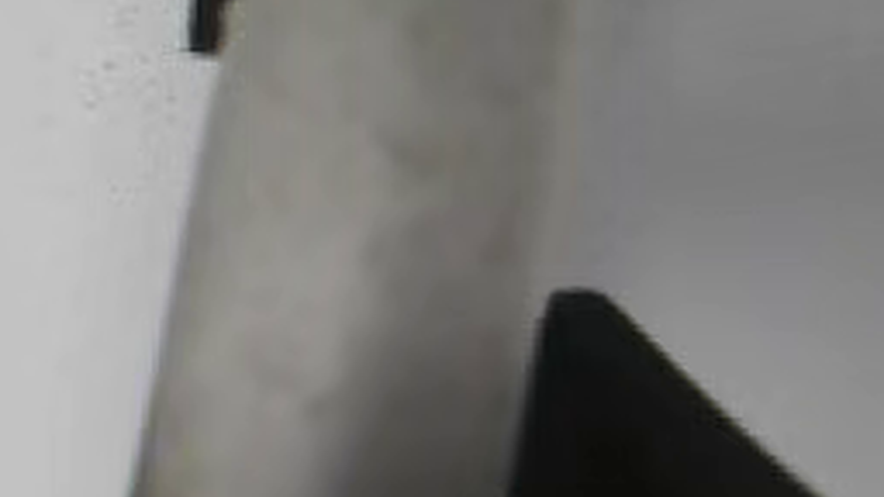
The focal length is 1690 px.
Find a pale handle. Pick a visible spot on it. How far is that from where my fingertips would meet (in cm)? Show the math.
Where the fingertips would meet: pixel (235, 442), depth ≈ 12.1 cm
Pale handle: pixel (402, 88), depth ≈ 7.0 cm
Ahead = object depth − fingertip depth = 7.0 − 12.1 = -5.1 cm
Right of the fingertips ≈ 0.7 cm
Down from the fingertips ≈ -2.5 cm
Distance = √(ahead² + right² + down²) = √((-5.1)² + 0.7² + (-2.5)²) = 5.7 cm
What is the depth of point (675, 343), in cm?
23.5
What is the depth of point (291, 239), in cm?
7.4
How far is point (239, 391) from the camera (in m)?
0.076
